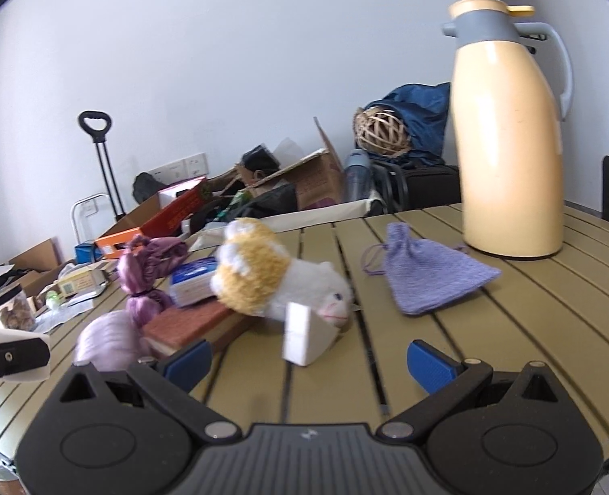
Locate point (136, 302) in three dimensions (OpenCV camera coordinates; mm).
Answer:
(-171, 53, 268)

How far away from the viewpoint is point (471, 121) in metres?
0.276

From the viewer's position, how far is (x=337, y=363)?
200 mm

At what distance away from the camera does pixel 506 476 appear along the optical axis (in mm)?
32

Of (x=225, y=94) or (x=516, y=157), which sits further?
(x=225, y=94)

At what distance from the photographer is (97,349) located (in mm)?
196

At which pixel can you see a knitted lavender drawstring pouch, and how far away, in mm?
(431, 274), 275 mm

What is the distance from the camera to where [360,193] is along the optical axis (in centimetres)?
69.6

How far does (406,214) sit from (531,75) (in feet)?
1.173

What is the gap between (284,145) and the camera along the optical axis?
3.163 ft

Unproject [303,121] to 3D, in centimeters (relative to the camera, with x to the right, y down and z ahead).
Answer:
(-0.6, -48.0, 107.1)

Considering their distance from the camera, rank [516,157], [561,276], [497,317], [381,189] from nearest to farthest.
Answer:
[497,317]
[561,276]
[516,157]
[381,189]

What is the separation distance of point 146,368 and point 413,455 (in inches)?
3.12

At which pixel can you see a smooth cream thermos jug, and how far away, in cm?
(507, 133), 24.3 cm

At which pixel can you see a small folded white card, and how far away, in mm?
[304, 335], 201 mm

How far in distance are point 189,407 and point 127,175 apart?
135.2cm

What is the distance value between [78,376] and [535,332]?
263mm

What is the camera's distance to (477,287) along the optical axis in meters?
0.225

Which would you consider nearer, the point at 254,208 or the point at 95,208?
the point at 254,208

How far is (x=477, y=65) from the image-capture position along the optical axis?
245mm
